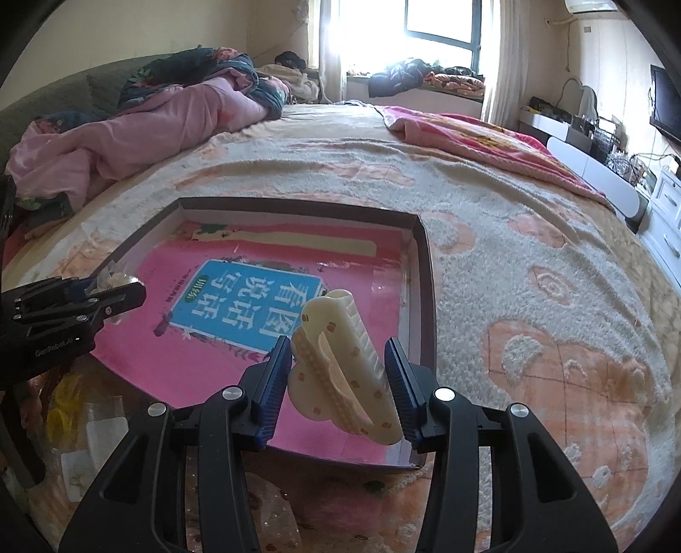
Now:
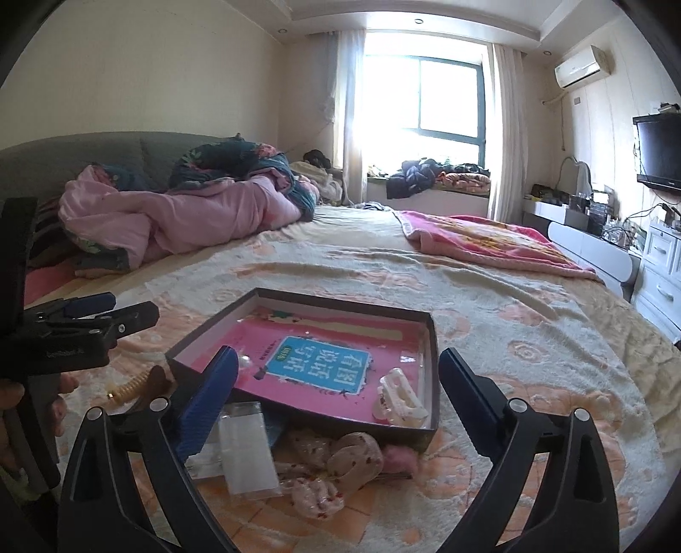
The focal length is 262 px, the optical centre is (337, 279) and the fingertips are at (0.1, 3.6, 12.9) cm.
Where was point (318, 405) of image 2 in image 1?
[229, 382]
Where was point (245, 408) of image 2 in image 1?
[106, 407]
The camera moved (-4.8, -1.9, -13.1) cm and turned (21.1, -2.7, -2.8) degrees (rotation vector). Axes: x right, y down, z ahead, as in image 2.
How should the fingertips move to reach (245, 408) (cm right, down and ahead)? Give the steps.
Same point in image 1: (106, 407)
Lens distortion: too large to triangulate
Depth by eye ~ 19.4 cm
Right of the camera ~ -7.9 cm
Down from the camera ~ 11.0 cm
From the fingertips = (right, down, depth) - fingertips = (-7.9, 11.0, 19.4) - (0.1, 3.6, 12.9) = (-8.0, 7.4, 6.5) cm
If I closed now, would that point be between the fingertips? no
